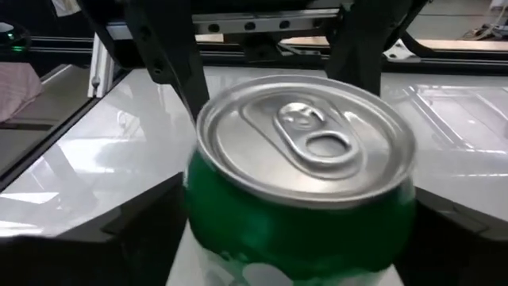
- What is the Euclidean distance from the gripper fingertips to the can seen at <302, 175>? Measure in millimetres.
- 36 mm
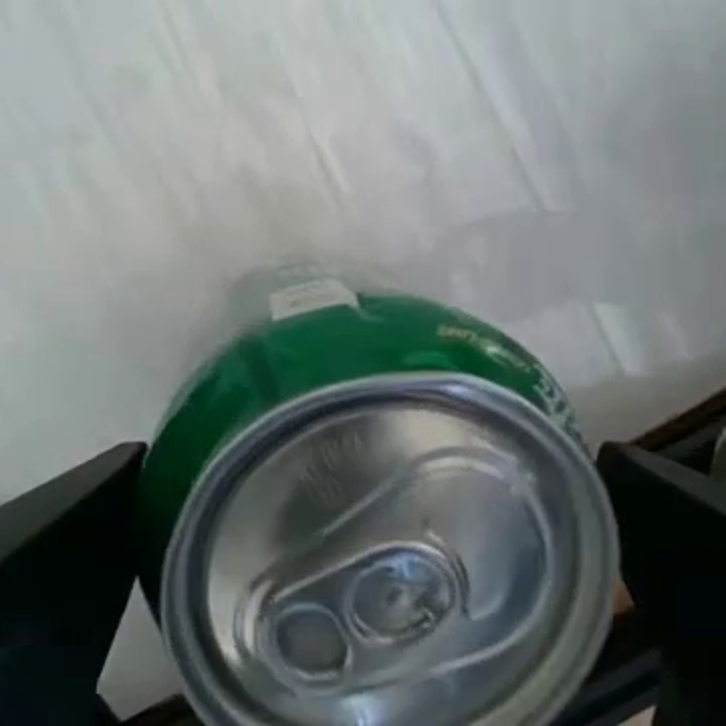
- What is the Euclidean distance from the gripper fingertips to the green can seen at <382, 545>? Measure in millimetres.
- 33 mm
